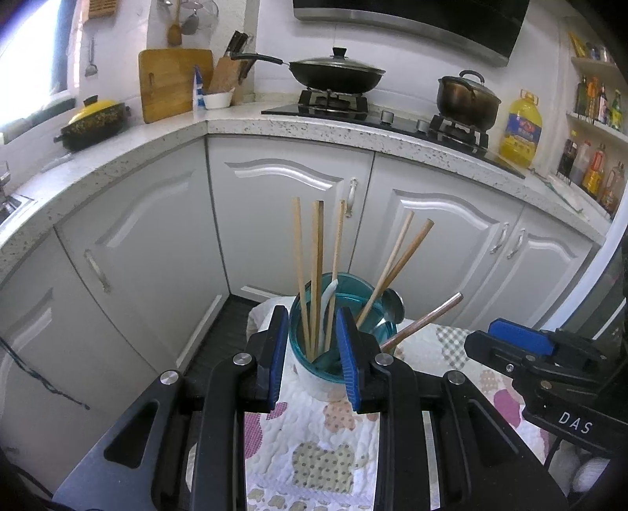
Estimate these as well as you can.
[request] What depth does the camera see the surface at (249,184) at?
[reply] approximately 24.9 inches
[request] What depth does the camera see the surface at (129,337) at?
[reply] approximately 17.0 inches
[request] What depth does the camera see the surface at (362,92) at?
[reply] approximately 25.6 inches
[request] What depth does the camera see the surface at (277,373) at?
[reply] approximately 3.1 inches
